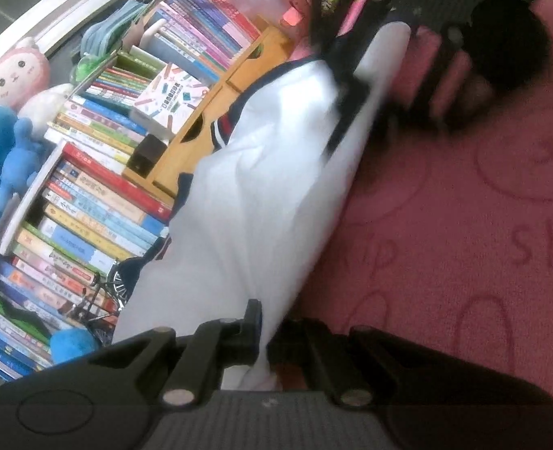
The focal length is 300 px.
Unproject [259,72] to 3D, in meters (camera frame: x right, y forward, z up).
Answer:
(-0.031, 0.546, 0.300)

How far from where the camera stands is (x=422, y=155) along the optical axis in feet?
0.467

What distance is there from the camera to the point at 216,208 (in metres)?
0.208

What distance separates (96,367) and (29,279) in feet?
1.289

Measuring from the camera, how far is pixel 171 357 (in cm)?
8.3

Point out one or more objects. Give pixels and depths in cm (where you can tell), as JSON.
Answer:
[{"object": "white garment", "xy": [270, 217]}, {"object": "pink blanket", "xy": [472, 217], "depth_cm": 10.2}]

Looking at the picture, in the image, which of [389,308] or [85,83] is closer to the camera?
[389,308]

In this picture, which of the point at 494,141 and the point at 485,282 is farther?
the point at 494,141

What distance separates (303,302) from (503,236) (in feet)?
0.328

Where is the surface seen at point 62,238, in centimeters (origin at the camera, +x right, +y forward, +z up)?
(-31.7, 36.9, -1.7)

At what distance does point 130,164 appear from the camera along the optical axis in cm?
42.5

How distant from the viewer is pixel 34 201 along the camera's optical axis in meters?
0.340

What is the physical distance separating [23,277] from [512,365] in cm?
49.2

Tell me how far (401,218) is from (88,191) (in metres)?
0.434

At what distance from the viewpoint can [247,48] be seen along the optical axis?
56.1cm

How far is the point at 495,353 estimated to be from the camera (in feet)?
0.224

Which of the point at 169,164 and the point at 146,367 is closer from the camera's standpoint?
the point at 146,367

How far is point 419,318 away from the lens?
0.319ft
